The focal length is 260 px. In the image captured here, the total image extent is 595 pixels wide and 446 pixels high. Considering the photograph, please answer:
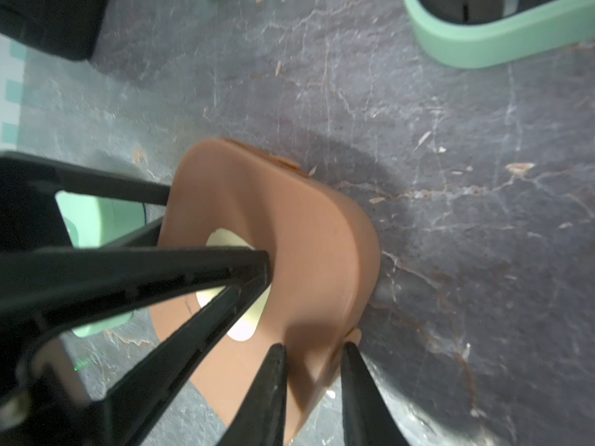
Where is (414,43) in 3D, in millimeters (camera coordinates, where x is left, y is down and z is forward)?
(-47, -67, 99)

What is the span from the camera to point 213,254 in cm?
9.0

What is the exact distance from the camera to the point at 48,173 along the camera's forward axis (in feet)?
0.394

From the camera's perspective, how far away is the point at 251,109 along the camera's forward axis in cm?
14.6

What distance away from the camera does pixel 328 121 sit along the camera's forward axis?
0.393ft

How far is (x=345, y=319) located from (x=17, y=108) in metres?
0.535

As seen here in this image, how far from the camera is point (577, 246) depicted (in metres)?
0.073

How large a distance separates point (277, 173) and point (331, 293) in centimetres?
4.9

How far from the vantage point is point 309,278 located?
99mm

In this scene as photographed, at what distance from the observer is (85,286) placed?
63mm

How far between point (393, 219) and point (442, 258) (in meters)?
0.023

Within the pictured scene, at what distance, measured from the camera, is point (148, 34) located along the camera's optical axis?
0.204 meters

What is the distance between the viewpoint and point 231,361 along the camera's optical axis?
12.1 cm

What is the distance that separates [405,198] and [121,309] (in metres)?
0.099

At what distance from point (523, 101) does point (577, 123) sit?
1.6 cm

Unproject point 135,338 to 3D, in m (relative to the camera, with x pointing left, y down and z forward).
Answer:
(0.126, 0.085, 0.215)

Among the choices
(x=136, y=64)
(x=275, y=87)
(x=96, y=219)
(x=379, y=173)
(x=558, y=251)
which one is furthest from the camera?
(x=136, y=64)

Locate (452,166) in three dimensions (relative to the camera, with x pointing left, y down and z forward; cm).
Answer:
(-5.8, -2.0, 9.1)

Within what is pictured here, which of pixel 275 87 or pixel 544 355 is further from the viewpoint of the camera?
pixel 275 87

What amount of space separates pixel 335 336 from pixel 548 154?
90 millimetres

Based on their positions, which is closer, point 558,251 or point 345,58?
point 558,251

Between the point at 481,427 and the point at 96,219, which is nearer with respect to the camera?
the point at 481,427

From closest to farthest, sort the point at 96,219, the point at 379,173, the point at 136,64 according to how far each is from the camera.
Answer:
the point at 379,173 → the point at 96,219 → the point at 136,64
